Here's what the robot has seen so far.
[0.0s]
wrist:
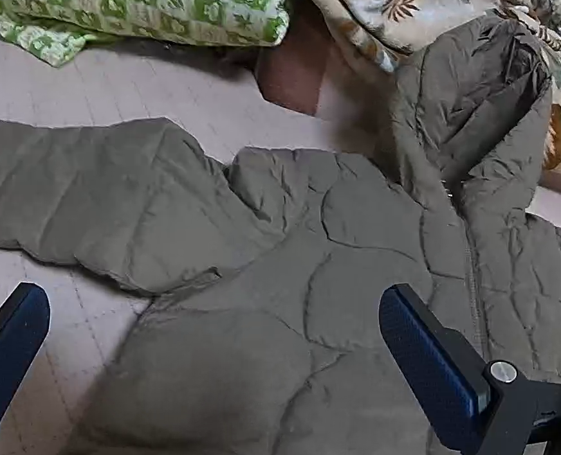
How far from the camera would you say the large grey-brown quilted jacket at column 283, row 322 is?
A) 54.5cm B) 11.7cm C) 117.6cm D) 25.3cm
D)
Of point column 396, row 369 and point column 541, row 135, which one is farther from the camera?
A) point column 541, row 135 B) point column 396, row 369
A)
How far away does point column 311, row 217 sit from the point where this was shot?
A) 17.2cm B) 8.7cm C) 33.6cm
C)
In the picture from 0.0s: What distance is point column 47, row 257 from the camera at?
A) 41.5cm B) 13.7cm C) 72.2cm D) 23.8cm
D)
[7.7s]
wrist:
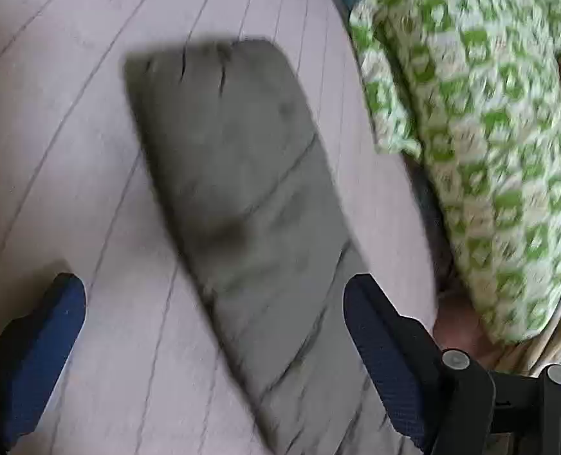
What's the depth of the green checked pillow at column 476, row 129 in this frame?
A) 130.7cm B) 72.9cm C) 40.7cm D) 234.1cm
C)
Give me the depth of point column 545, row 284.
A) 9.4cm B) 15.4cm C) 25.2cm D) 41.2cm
D)
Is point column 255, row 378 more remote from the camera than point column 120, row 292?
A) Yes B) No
A)
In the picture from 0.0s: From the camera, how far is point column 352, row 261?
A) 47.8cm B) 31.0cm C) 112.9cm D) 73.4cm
B)
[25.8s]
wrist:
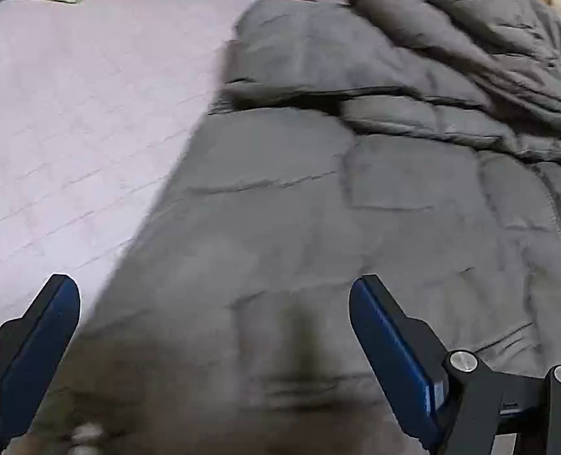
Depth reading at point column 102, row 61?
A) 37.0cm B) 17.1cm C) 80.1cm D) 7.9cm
A)
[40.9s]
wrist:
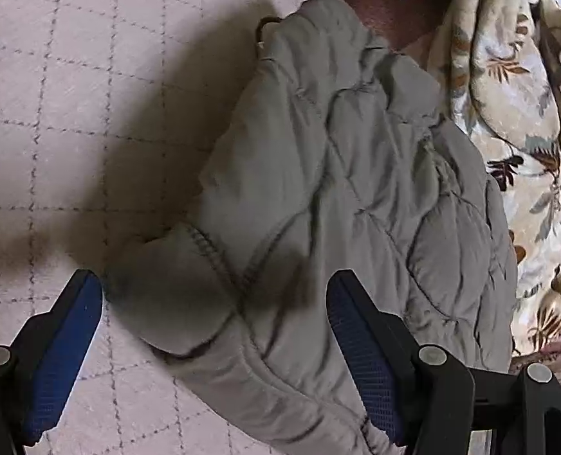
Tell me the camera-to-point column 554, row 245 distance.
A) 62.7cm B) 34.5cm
A)
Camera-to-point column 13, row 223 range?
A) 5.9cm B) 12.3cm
B)
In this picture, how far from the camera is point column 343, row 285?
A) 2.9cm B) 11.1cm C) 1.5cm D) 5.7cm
B)
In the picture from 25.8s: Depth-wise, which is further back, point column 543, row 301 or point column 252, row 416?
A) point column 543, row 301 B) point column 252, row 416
A)
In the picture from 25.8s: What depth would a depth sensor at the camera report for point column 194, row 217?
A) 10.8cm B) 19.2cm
B)
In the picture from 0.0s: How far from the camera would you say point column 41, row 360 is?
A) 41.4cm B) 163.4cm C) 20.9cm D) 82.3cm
C)
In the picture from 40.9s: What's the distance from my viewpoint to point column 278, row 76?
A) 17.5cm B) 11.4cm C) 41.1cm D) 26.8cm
A)
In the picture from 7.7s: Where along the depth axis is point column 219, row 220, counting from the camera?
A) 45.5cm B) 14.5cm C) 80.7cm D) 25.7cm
B)
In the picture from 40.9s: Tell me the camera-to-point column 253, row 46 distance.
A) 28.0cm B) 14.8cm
A)
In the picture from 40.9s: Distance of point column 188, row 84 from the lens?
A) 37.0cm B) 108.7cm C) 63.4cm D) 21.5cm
D)
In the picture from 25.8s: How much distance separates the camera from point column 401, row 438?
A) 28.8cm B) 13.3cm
B)
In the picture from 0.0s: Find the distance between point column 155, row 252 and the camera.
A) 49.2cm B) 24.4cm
B)
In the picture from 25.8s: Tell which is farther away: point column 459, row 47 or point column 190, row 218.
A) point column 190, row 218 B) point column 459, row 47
B)
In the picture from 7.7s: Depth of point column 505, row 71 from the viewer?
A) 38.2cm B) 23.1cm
A)
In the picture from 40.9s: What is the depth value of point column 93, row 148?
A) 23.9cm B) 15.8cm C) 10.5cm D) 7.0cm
B)
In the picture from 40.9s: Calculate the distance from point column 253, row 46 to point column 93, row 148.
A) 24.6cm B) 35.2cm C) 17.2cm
C)
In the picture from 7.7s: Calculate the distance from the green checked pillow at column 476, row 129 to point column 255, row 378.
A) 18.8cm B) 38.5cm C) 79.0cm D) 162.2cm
B)
